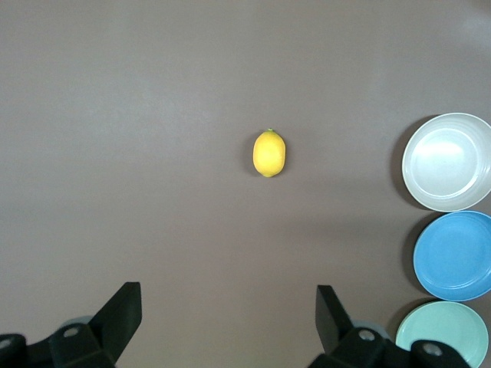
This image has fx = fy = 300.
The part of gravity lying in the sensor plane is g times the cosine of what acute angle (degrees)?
approx. 83°
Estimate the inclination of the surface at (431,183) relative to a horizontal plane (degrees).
approx. 2°
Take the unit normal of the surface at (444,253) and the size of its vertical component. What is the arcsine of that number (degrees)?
approx. 89°
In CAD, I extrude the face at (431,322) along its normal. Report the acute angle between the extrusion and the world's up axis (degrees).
approx. 1°
